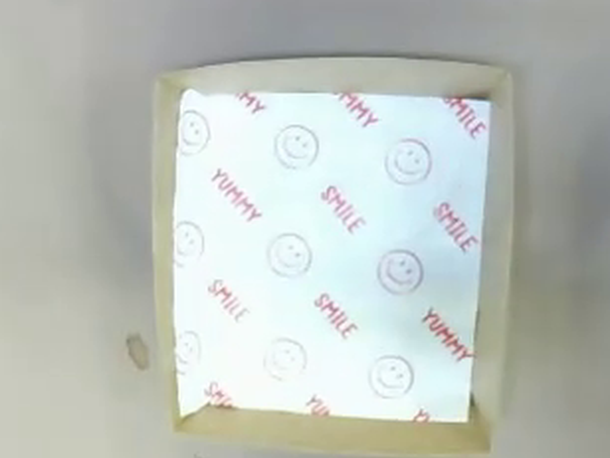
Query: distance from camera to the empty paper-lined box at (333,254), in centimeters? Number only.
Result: 28.7
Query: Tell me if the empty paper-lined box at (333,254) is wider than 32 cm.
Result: no
